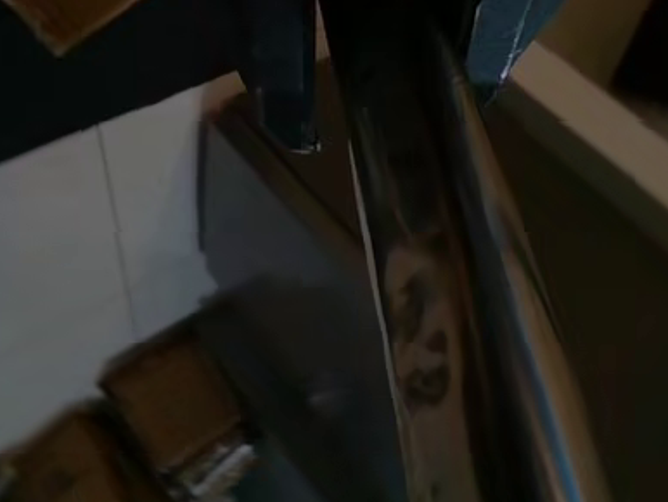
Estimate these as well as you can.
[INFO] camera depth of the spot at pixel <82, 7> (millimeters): 639
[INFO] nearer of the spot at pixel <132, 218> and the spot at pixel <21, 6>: spot at pixel <21, 6>
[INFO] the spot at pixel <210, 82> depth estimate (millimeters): 1019
